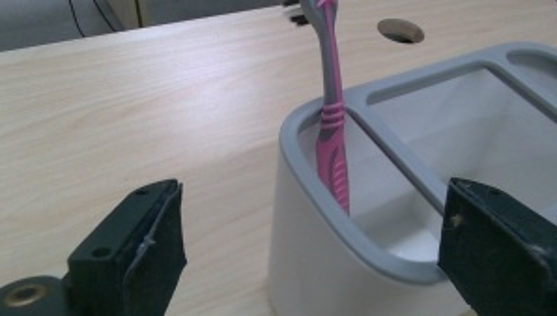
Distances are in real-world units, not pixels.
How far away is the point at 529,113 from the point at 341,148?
92mm

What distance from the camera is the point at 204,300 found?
0.207m

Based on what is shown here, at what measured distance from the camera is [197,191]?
10.08 inches

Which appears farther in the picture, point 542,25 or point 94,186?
point 542,25

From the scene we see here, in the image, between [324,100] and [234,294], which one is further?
[234,294]

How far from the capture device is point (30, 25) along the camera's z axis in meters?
1.505

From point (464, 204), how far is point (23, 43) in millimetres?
1678

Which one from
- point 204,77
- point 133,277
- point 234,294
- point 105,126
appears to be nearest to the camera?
point 133,277

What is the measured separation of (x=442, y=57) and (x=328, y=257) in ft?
1.110

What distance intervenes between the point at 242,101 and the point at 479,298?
26.0cm

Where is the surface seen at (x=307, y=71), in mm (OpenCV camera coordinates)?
(25, -75, 359)

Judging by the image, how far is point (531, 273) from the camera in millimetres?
68

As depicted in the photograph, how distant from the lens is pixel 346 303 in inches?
5.11

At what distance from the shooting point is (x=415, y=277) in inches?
4.06

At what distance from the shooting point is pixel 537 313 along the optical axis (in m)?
0.067

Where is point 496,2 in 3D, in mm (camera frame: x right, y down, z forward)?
(264, -187, 502)

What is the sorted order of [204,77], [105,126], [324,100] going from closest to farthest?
[324,100] < [105,126] < [204,77]

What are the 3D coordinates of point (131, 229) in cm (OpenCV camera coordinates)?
(-2.7, 1.3, 7.5)

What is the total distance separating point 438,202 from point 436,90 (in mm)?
74

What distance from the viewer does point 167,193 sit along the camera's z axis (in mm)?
92

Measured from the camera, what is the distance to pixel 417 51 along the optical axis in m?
0.404

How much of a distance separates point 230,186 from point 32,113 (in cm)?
15.8
